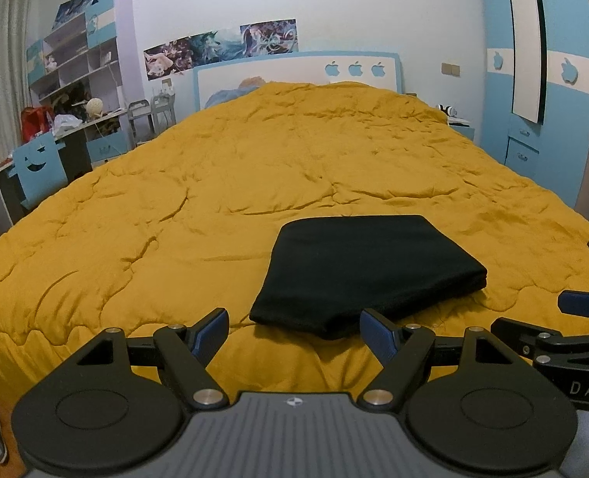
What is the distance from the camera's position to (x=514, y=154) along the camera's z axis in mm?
1595

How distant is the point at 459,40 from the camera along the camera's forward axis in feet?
5.349

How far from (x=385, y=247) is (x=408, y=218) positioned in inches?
4.60

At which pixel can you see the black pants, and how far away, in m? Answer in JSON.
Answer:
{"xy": [364, 274], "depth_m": 0.300}

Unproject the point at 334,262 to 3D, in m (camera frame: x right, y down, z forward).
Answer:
(0.046, 0.026, 0.330)

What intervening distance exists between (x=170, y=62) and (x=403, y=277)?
8.307ft

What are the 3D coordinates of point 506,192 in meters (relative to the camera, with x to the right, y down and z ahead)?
(0.512, -0.115, 0.555)

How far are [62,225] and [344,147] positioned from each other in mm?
893

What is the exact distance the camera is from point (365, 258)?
1.081 feet

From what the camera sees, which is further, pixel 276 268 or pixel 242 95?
pixel 242 95

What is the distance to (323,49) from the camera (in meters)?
1.848

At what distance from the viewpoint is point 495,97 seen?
1679 millimetres

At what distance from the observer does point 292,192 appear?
635 millimetres

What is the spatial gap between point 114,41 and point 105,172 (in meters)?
1.739

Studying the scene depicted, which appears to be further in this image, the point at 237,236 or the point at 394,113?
the point at 394,113

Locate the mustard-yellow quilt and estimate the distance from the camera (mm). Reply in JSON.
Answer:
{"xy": [254, 171], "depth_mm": 774}

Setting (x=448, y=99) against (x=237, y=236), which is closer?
(x=237, y=236)

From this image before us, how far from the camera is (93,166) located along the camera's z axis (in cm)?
200.4

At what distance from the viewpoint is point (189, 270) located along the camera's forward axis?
0.356 metres
